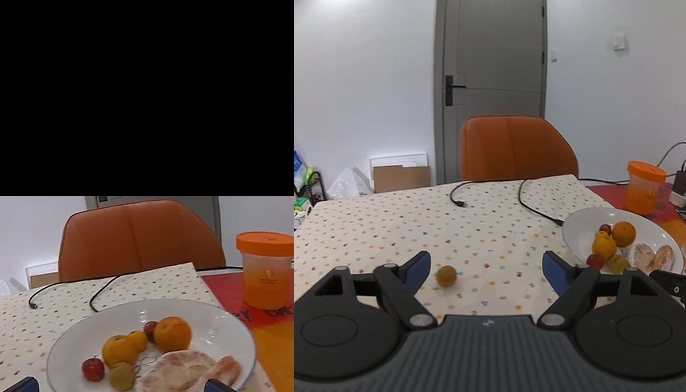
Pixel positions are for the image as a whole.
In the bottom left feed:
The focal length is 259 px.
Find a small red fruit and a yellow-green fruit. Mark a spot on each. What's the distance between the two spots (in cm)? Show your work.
Small red fruit: at (93, 369), depth ≈ 25.6 cm
Yellow-green fruit: at (122, 375), depth ≈ 23.5 cm
Gap in the image plane ≈ 2.9 cm
Depth gap = 25.6 − 23.5 = 2.1 cm
Straight-line distance = √(gap in the image plane² + depth gap²) = √(2.9² + 2.1²) = 3.6 cm
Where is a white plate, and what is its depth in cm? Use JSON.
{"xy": [234, 328], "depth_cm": 25.7}
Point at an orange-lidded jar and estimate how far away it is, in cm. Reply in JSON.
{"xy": [267, 269], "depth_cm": 32.4}
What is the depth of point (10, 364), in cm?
31.9
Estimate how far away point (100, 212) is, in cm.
69.5
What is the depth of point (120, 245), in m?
0.702
